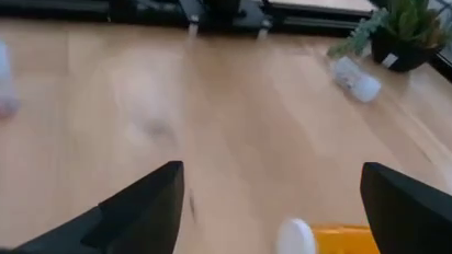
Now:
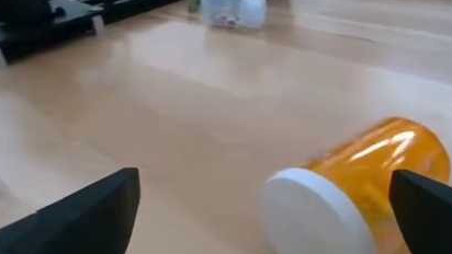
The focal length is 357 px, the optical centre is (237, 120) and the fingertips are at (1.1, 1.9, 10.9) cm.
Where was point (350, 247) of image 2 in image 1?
out of view
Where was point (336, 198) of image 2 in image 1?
[311, 249]
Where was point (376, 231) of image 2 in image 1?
out of view
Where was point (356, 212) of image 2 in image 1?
out of view
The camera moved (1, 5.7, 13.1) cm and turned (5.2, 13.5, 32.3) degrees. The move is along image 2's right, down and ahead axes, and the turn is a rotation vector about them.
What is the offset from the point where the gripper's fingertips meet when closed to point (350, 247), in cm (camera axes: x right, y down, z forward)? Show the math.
Same point in image 1: out of view, so can't triangulate
Estimated depth ≈ 10.3 cm
Right of the camera = (x − centre x) × depth / focal length = (350 − 237) × 10.3 / 357 = 3.3 cm
Down from the camera = (y − centre y) × depth / focal length = (247 − 120) × 10.3 / 357 = 3.7 cm
From the fingertips = (right, down, depth) − fingertips = (3.3, 3.7, 10.3) − (1.1, 1.9, 10.9) = (2.2, 1.8, -0.6) cm
Would the fingertips close on that exact spot? maybe
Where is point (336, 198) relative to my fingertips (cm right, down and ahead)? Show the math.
Same point in image 1: (311, 249)
Lens distortion: small
With the camera's turn undone = (311, 249) rotated by (-5.2, -13.5, -32.3) degrees = (296, 242)
Disparity in y = 242 − 198 = 44 px
Pixels from centre = 242 − 120 = 122 px
Depth = (focal length × move down − pixels from centre × move ahead) / disparity = (357 × 5.7 − 122 × 13.1) / 44 = (2034.9 − 1598.2) / 44 = 436.7 / 44 = 9.9 cm
Right of the camera = (x − centre x) × depth / focal length = (336 − 237) × 9.9 / 357 = 2.7 cm
Down from the camera = (y − centre y) × depth / focal length = (198 − 120) × 9.9 / 357 = 2.2 cm
From the fingertips = (right, down, depth) − fingertips = (2.7, 2.2, 9.9) − (1.1, 1.9, 10.9) = (1.6, 0.3, -1.0) cm
Would the fingertips close on that exact spot? yes
